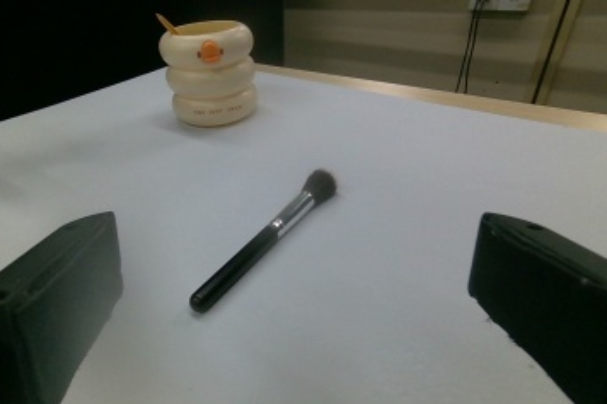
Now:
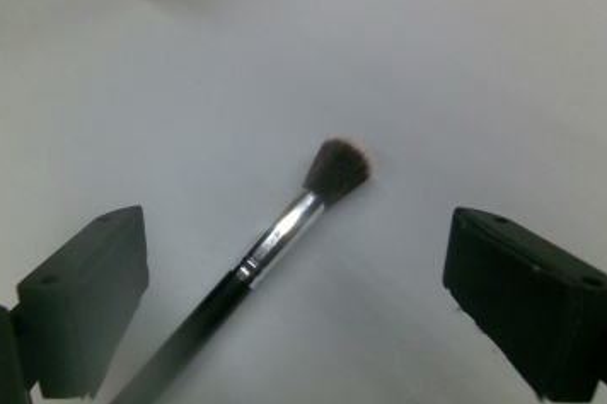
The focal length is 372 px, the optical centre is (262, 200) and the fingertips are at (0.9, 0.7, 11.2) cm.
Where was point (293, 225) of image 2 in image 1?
[296, 209]
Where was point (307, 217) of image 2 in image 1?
[304, 205]
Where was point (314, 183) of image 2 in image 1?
[310, 187]
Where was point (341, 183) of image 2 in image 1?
[323, 190]
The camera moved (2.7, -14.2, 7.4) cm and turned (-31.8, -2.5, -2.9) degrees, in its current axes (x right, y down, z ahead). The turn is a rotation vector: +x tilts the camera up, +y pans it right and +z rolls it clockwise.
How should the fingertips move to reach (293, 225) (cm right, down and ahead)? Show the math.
Match in image 1: (296, 209)
Lens distortion: small
Without the rotation = (296, 209) rotated by (31.8, 2.5, 2.9) degrees = (325, -16)
Parallax in y = -16 - 225 = -241 px
Pixels from centre = -16 - 200 = -216 px
Depth = (focal length * move down - pixels from centre * move ahead) / parallax = (372 * (-14.2) - (-216) * 7.4) / (-241) = (-5282.4 - (-1598.4)) / (-241) = -3684 / (-241) = 15.3 cm
Right of the camera = (x - centre x) * depth / focal length = (293 - 262) * 15.3 / 372 = 1.3 cm
Down from the camera = (y - centre y) * depth / focal length = (225 - 200) * 15.3 / 372 = 1.0 cm
From the fingertips = (right, down, depth) - fingertips = (1.3, 1.0, 15.3) - (0.9, 0.7, 11.2) = (0.4, 0.3, 4.1) cm
Would the fingertips close on that exact spot? no
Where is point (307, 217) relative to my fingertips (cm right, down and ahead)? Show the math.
Match in image 1: (304, 205)
Lens distortion: small
Without the rotation = (304, 205) rotated by (31.8, 2.5, 2.9) degrees = (335, -21)
Parallax in y = -21 - 217 = -238 px
Pixels from centre = -21 - 200 = -221 px
Depth = (focal length * move down - pixels from centre * move ahead) / parallax = (372 * (-14.2) - (-221) * 7.4) / (-238) = (-5282.4 - (-1635.4)) / (-238) = -3647 / (-238) = 15.3 cm
Right of the camera = (x - centre x) * depth / focal length = (307 - 262) * 15.3 / 372 = 1.9 cm
Down from the camera = (y - centre y) * depth / focal length = (217 - 200) * 15.3 / 372 = 0.7 cm
From the fingertips = (right, down, depth) - fingertips = (1.9, 0.7, 15.3) - (0.9, 0.7, 11.2) = (1.0, 0.0, 4.1) cm
Would the fingertips close on that exact spot? no
